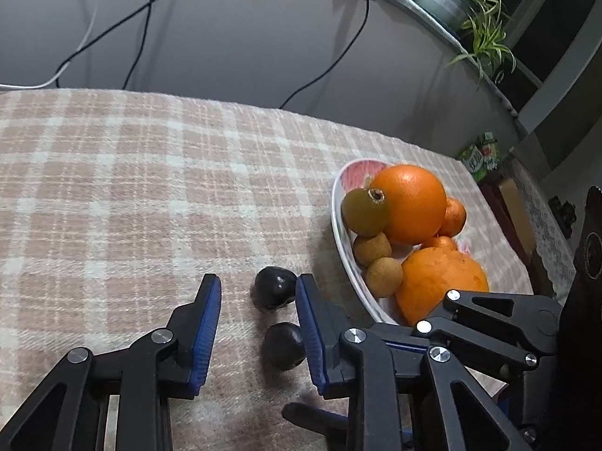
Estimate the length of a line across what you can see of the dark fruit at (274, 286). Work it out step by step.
Actual span ≈ 2.4 cm
Opposite edges: (272, 310), (277, 266)
Span in pixels = √((277 − 272)² + (310 − 266)²) = 44 px
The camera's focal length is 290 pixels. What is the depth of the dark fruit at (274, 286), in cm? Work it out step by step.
Distance = focal length × actual span / span in pixels = 290 × 2.4 / 44 = 15.8 cm
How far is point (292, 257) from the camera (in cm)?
18.5
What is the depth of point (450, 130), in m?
0.66
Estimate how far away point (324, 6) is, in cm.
32.1
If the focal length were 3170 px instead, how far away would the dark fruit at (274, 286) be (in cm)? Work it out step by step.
Distance = focal length × actual span / span in pixels = 3170 × 2.4 / 44 = 172.9 cm
